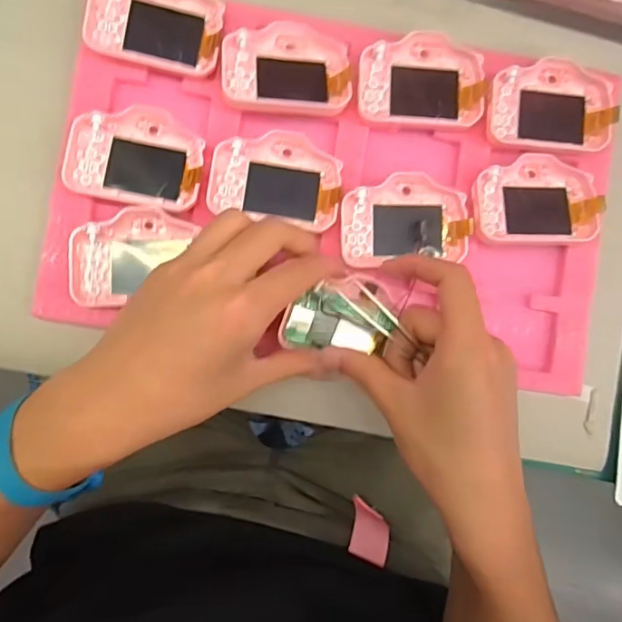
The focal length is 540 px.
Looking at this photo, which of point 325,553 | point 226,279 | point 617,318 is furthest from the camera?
point 325,553

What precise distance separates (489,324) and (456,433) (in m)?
0.121

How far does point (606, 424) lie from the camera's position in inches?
15.05

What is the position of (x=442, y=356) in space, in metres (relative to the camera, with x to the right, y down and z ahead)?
(0.072, 0.025, 0.292)

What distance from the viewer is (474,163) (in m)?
0.371

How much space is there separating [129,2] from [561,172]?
1.021ft

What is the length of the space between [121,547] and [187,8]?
0.392 m

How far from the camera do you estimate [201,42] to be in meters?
0.356

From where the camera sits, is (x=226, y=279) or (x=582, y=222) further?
(x=582, y=222)

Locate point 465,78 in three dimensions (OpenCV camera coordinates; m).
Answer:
(0.105, -0.158, 0.364)

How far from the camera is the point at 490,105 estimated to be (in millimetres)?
361

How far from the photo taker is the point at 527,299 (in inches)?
14.81

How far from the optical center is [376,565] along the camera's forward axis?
43.7 centimetres

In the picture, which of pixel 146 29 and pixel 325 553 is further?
pixel 325 553

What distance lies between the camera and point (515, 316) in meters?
0.377

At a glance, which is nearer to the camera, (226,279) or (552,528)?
(226,279)

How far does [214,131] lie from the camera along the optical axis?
0.358m

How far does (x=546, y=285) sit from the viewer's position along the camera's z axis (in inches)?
14.80

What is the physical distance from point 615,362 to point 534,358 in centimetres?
6.7

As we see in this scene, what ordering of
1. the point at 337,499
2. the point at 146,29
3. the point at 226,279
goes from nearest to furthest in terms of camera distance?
the point at 226,279 → the point at 146,29 → the point at 337,499

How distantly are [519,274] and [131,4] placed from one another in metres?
0.315

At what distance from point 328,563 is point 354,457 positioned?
0.103 m

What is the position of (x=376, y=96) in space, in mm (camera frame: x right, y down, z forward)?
(44, -144, 359)
